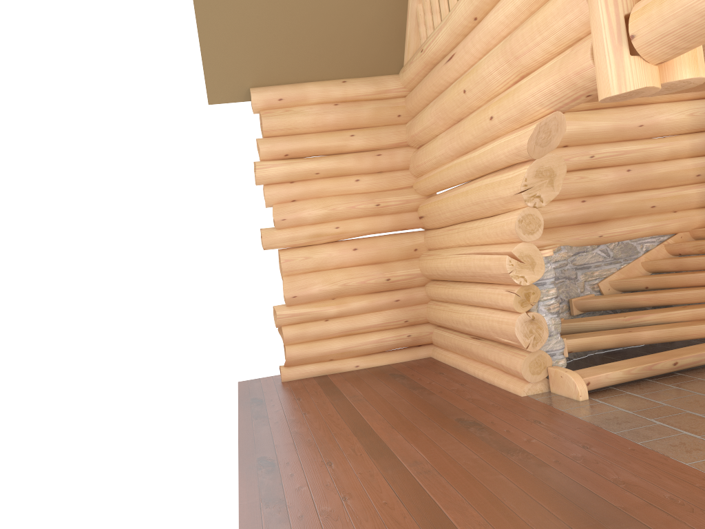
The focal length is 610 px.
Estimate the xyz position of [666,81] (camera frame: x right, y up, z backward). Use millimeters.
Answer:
(2211, 1286, -4296)

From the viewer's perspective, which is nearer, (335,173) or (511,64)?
(511,64)

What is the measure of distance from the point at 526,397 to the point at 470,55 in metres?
3.81

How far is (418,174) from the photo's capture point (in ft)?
30.3

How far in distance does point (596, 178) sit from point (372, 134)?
10.7ft

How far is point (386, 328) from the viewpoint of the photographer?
944 cm

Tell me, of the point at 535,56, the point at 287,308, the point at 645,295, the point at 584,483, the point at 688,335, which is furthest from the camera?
the point at 287,308

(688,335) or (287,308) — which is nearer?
(688,335)

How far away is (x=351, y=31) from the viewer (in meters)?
8.84

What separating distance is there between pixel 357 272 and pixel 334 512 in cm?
530

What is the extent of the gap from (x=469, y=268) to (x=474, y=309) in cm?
64

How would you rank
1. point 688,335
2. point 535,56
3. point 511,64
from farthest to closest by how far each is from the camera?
1. point 688,335
2. point 511,64
3. point 535,56

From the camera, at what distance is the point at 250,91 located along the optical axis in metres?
9.05

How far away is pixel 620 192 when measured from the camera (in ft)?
26.6

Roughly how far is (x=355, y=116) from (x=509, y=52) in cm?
371

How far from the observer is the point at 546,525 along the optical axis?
3605mm

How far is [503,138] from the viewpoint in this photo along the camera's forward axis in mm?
6254

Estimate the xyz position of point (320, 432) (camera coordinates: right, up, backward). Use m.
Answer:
(-0.32, -1.70, -6.18)

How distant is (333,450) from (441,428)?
105 centimetres

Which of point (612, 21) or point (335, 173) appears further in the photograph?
point (335, 173)

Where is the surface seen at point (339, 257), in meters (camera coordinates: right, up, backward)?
(-0.19, 0.10, -9.26)

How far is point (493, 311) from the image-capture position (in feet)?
23.3

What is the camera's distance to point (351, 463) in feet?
16.9
